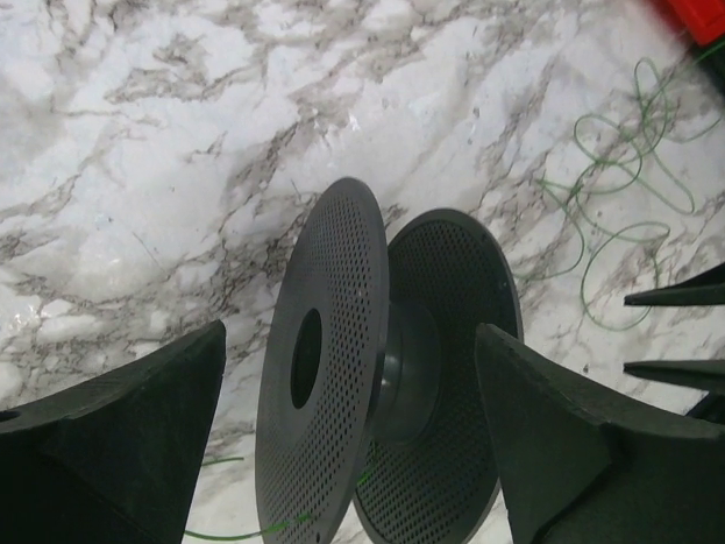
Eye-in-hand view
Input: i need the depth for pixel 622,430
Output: approx. 6 cm
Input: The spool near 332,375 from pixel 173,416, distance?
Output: approx. 10 cm
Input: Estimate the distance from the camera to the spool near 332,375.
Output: approx. 21 cm
